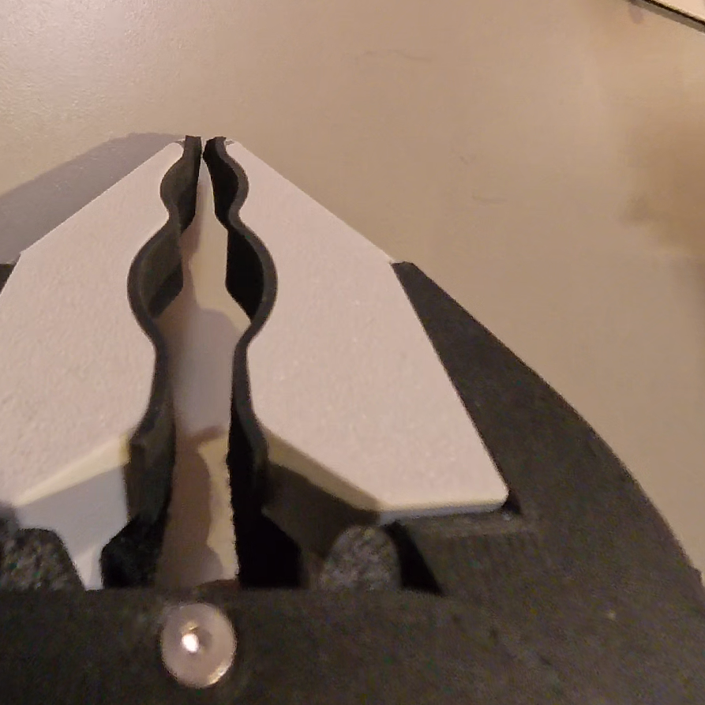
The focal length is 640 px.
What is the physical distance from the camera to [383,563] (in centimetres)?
6.6

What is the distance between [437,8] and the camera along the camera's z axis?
0.201 metres

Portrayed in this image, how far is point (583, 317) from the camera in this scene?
0.252 metres

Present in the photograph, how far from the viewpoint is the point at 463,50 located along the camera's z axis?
0.209 meters

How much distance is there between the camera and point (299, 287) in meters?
0.091

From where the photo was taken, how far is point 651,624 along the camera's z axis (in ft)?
0.225

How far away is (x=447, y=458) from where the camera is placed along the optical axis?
3.00 inches

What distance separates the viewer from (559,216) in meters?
0.243

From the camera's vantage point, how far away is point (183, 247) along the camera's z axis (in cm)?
15.1
